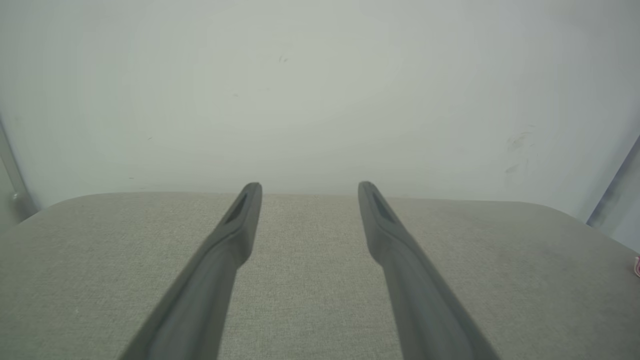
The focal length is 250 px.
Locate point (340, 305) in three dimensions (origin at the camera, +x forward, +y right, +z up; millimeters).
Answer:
(262, 22, -142)

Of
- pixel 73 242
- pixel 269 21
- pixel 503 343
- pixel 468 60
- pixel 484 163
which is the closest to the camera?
pixel 503 343

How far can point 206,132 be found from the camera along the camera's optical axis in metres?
0.615

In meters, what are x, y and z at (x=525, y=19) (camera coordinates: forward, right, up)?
(0.604, 0.527, 0.394)

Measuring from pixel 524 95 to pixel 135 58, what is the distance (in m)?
1.012

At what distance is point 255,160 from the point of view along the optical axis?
65.9 centimetres

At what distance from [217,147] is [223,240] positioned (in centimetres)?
61.2

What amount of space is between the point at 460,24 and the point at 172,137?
76.8 cm

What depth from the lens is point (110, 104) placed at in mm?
560

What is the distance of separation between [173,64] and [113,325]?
20.73 inches

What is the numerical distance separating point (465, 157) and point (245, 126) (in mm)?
646

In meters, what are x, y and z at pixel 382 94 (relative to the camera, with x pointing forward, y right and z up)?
(0.631, 0.160, 0.202)

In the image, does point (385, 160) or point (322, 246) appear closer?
point (322, 246)

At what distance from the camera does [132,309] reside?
23.1 cm

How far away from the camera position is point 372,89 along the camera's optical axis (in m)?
0.623

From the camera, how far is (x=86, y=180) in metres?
0.632

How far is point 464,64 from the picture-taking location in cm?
63.0

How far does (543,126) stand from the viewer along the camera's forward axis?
74.1 cm

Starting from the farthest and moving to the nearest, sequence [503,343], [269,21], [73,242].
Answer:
[269,21]
[73,242]
[503,343]

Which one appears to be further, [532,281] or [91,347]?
[532,281]

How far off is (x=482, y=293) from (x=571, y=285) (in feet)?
0.492

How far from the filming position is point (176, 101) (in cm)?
57.8
